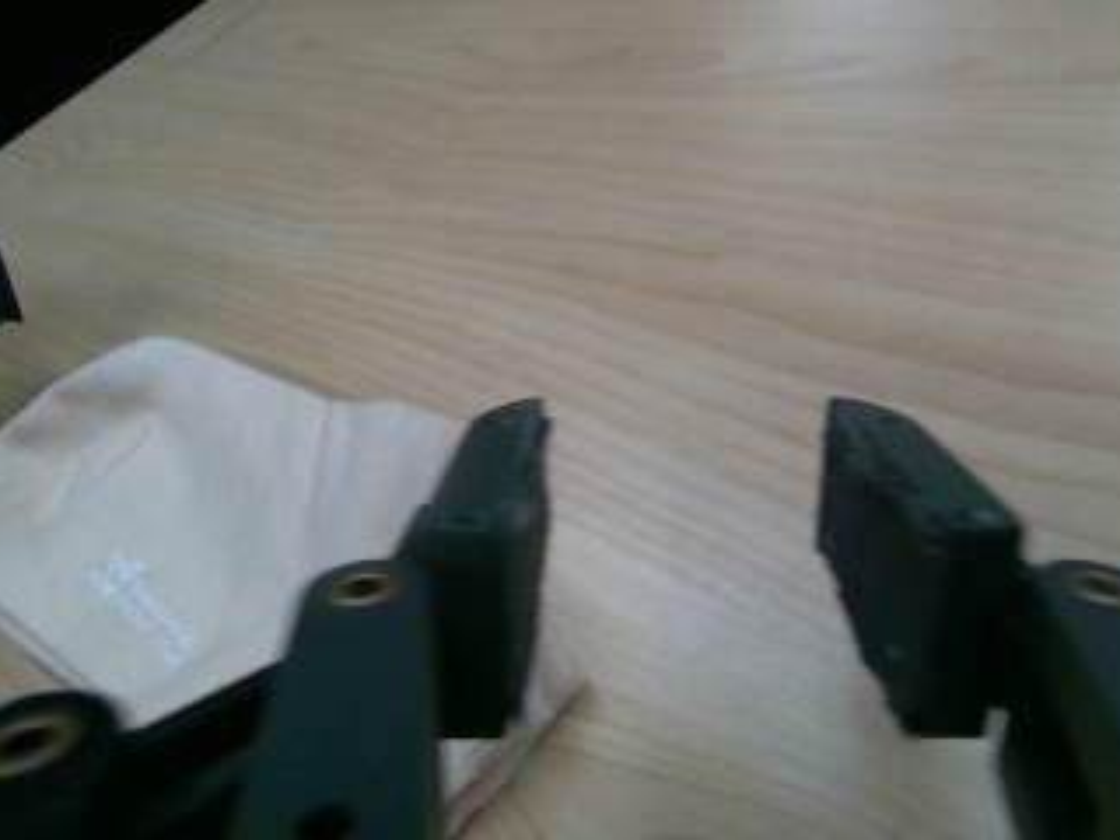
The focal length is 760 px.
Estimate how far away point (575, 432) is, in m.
0.179
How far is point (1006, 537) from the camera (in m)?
0.068
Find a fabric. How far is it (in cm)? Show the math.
Location: (180, 484)
Endpoints: (27, 648), (304, 390)
Apparent size = √((304 - 27)² + (648 - 390)²) = 379 px
Real size ≈ 8.9 cm
Depth = focal length · real size / apparent size = 760 · 8.9 / 379 = 17.8 cm
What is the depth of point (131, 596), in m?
0.178
